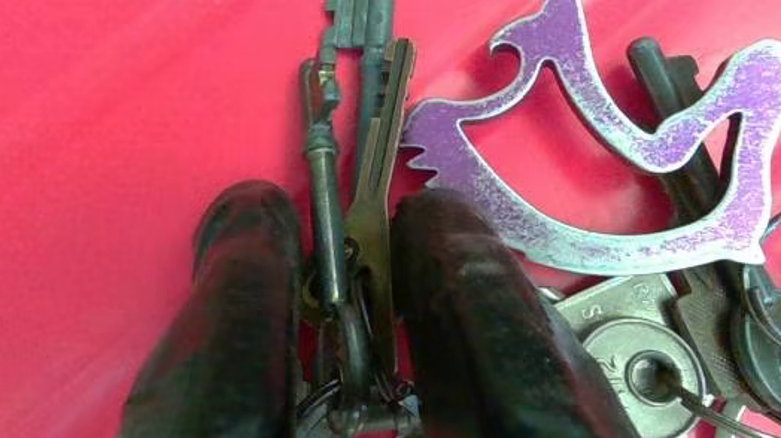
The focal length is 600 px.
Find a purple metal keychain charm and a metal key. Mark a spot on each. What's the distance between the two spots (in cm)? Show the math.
Purple metal keychain charm: pixel (757, 85), depth ≈ 9.7 cm
Metal key: pixel (367, 219), depth ≈ 9.9 cm
Difference in the image plane ≈ 6.7 cm
Depth difference = 9.9 - 9.7 = 0.2 cm
Total distance = √(difference in the image plane² + depth difference²) = √(6.7² + 0.2²) = 6.7 cm
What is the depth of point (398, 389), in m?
0.09
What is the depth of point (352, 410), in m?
0.09
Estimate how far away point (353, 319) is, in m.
0.09
